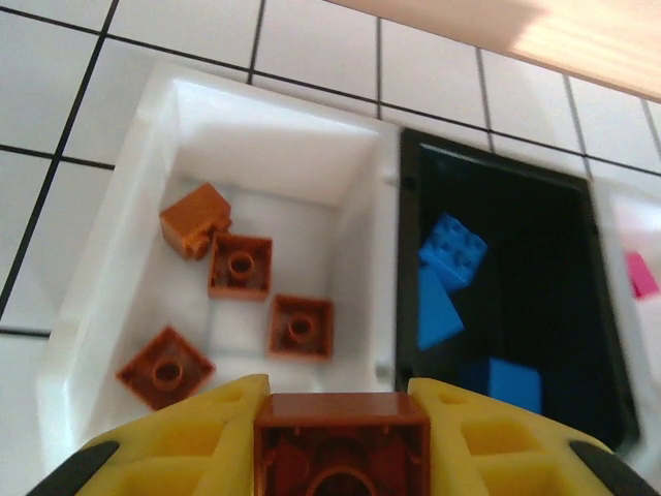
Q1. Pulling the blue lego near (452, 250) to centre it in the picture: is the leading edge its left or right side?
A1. left

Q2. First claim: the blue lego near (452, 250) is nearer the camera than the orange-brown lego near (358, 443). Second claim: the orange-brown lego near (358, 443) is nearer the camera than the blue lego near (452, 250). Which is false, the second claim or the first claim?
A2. the first claim

